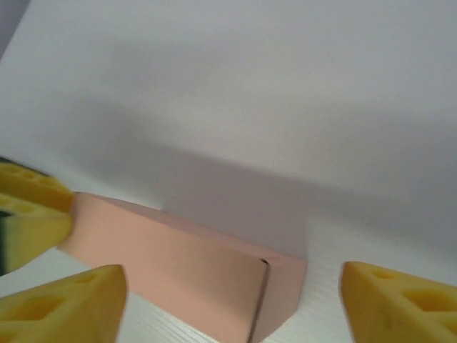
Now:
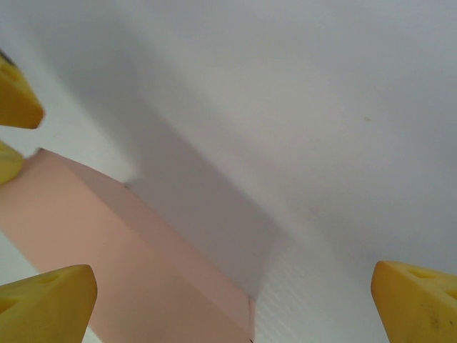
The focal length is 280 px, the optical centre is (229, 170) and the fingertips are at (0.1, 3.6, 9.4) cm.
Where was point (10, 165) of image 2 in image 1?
[63, 222]
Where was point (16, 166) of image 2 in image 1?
[67, 221]
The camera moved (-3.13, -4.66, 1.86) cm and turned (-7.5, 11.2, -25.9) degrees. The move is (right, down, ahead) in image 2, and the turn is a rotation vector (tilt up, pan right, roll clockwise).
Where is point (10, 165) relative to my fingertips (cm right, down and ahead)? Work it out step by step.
Same point in image 1: (63, 222)
Lens distortion: small
With the camera's turn undone = (63, 222) rotated by (7.5, -11.2, 25.9) degrees = (-20, 88)
Disparity in y = 88 - 165 = -77 px
Pixels from centre = 88 - 170 = -82 px
Depth = (focal length · move down - pixels from centre · move ahead) / disparity = (280 · (-4.66) - (-82) · 1.86) / (-77) = (-1304.8 - (-152.52)) / (-77) = -1152.28 / (-77) = 15.0 cm
Right of the camera ≈ -12.0 cm
Down from the camera ≈ -0.3 cm
Offset = (right, down, depth) - fingertips = (-12.0, -0.3, 15.0) - (0.1, 3.6, 9.4) = (-12.1, -3.9, 5.6) cm
If I closed now, would that point be between the fingertips? no
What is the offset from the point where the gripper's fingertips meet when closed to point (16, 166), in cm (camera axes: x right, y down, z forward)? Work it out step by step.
Same point in image 1: (67, 221)
Lens distortion: small
With the camera's turn undone = (67, 221) rotated by (7.5, -11.2, 25.9) degrees = (-14, 89)
Disparity in y = 89 - 166 = -77 px
Pixels from centre = 89 - 170 = -81 px
Depth = (focal length · move down - pixels from centre · move ahead) / disparity = (280 · (-4.66) - (-81) · 1.86) / (-77) = (-1304.8 - (-150.66)) / (-77) = -1154.14 / (-77) = 15.0 cm
Right of the camera ≈ -11.7 cm
Down from the camera ≈ -0.2 cm
Offset = (right, down, depth) - fingertips = (-11.7, -0.2, 15.0) - (0.1, 3.6, 9.4) = (-11.8, -3.8, 5.6) cm
If I closed now, would that point be between the fingertips? no
